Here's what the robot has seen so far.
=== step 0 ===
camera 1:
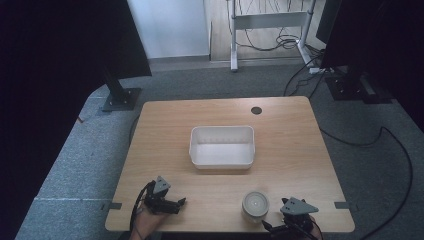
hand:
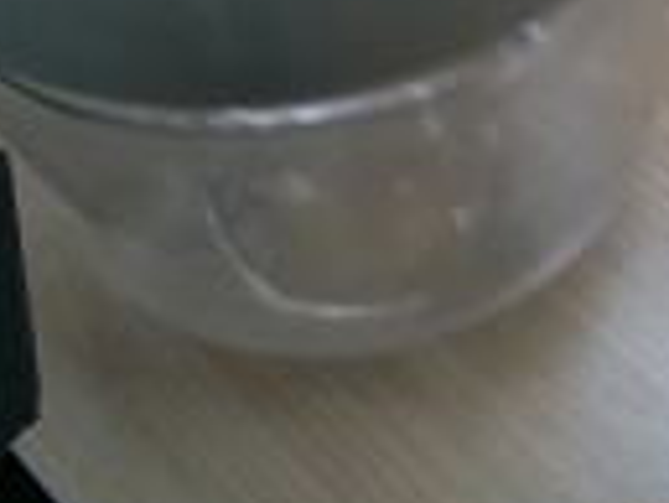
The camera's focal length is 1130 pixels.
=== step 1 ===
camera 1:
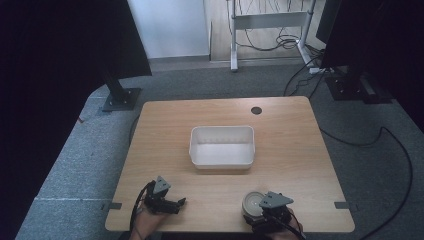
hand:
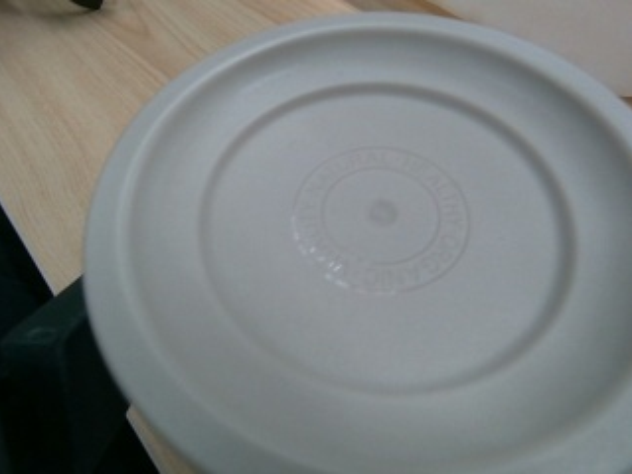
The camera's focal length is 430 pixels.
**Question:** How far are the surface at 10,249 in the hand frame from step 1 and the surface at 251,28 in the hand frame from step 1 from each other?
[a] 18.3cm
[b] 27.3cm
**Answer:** [a]

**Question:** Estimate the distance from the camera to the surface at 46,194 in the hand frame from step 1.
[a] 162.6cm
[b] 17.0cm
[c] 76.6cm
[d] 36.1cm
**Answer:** [b]

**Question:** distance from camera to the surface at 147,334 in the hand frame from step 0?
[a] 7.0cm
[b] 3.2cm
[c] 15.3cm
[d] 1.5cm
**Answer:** [c]

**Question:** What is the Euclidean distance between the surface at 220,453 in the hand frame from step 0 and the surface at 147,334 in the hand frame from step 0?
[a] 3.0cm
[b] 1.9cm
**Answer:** [b]

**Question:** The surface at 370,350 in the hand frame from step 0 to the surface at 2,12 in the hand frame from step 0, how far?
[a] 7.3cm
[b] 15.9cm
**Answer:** [a]

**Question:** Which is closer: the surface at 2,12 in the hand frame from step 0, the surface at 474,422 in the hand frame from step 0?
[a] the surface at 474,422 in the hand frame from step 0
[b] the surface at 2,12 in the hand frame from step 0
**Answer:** [b]

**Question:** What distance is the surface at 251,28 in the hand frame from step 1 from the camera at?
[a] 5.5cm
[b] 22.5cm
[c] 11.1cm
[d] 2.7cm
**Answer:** [b]

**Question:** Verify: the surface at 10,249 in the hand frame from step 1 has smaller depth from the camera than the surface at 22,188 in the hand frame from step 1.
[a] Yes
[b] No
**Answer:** [b]

